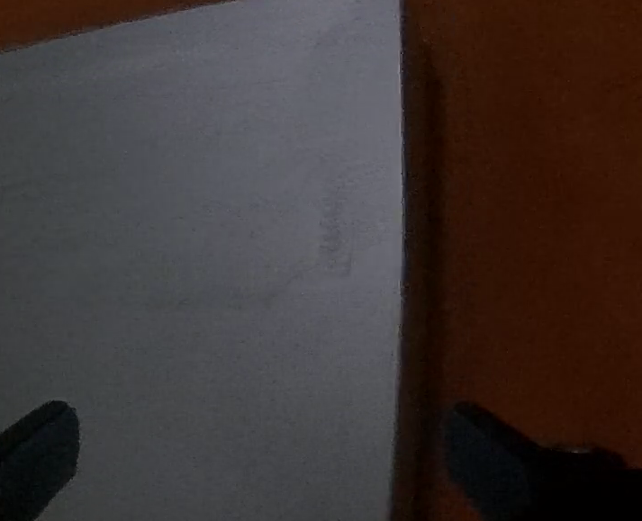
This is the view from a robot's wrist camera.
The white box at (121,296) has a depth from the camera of 21 centimeters.
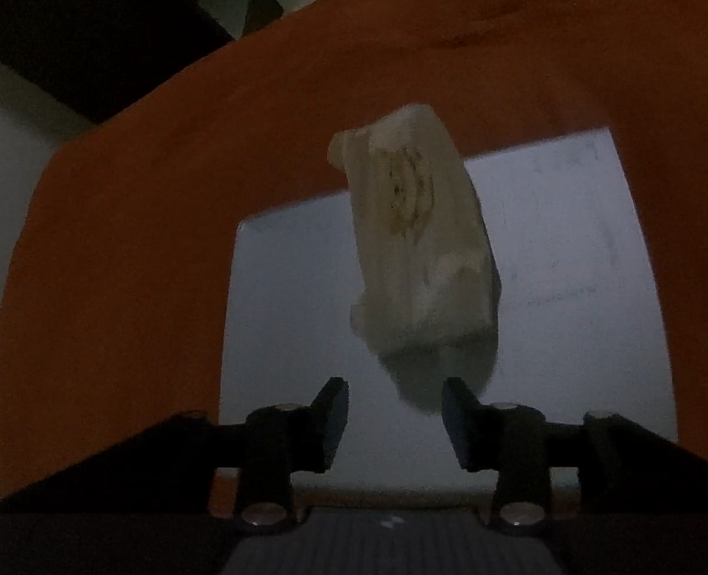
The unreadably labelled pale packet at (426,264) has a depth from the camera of 23 centimeters.
